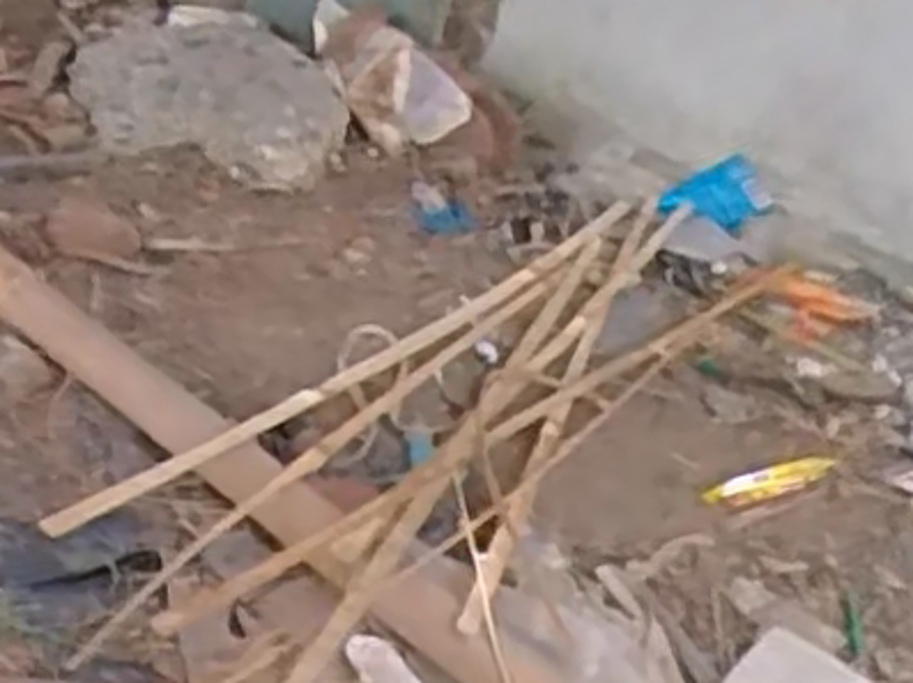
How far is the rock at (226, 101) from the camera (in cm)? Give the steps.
Edges: (73, 58), (348, 127)
Actual span ~ 30.1 cm
Span in the image = sqrt((348 - 73)**2 + (127 - 58)**2) = 284 px
Focal length ~ 1420 px
Distance from the camera = focal length * actual span / span in the image = 1420 * 30.1 / 284 = 150.5 cm
